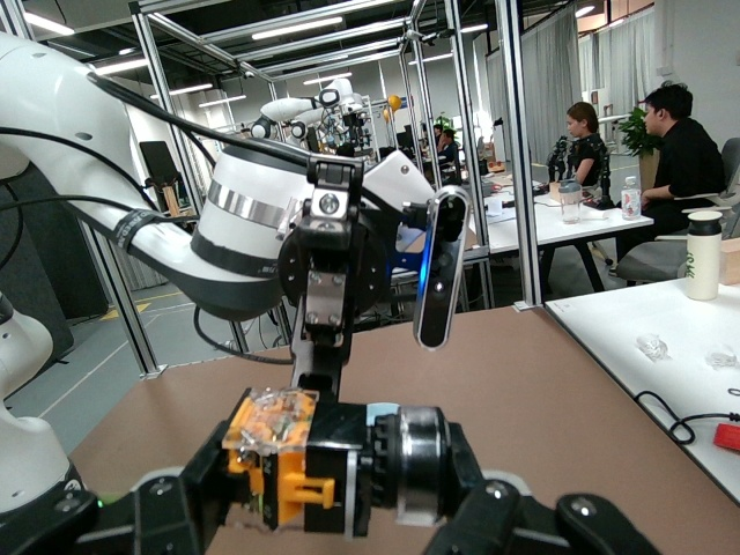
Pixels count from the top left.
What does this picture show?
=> It shows a robotics workspace with white robot arms, metal frames and a gripper holding an orange and black object over a brown tabletop, while people sit at a table in the background.
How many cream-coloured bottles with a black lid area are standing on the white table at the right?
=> There is one.
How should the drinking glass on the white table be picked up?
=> Grip it gently around its sides and keep it upright, since it could break or spill.
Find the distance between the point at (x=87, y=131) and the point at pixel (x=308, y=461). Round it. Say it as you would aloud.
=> fifteen inches
